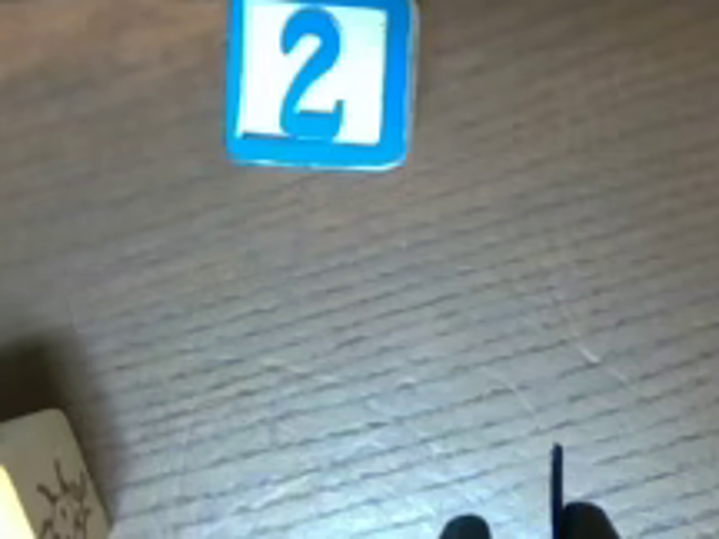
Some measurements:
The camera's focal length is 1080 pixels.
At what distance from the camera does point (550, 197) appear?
20.8 cm
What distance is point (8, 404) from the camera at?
22.6 cm
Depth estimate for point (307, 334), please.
21.8 cm
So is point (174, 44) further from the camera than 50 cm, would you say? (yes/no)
no
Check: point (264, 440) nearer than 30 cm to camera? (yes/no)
yes
